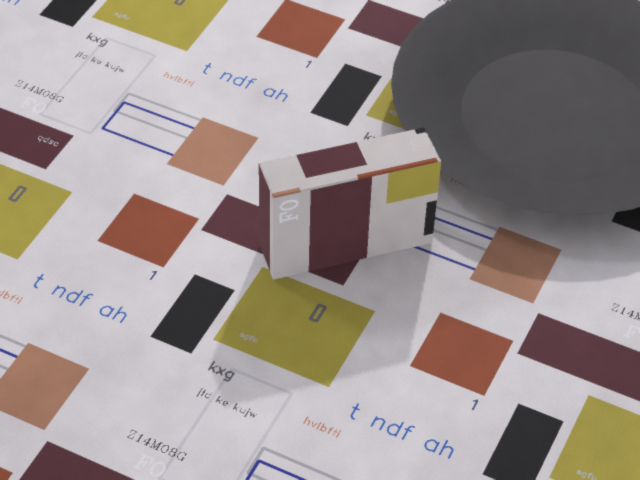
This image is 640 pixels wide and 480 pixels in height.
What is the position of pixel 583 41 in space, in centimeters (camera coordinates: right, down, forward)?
(15.4, -11.6, 98.4)

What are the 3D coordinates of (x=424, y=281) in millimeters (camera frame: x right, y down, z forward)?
(54, 21, 870)

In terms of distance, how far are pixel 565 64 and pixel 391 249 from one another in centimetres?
17.8

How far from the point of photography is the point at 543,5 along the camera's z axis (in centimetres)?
99.1

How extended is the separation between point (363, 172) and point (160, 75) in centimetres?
18.7

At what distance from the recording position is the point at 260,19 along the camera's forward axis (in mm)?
1002

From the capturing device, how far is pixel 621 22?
98.3cm

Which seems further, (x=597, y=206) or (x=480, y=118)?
(x=480, y=118)

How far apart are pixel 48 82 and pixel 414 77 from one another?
209mm

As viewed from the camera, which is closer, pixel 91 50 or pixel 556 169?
pixel 556 169

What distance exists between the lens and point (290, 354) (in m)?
0.837

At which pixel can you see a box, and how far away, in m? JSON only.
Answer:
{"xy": [348, 202], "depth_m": 0.841}

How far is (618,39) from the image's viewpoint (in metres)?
0.981

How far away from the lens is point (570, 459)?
0.799 m

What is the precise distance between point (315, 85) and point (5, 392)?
26.6 centimetres

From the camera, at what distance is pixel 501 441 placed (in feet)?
2.642

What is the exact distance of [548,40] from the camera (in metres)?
0.986

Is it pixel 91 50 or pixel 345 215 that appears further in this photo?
pixel 91 50
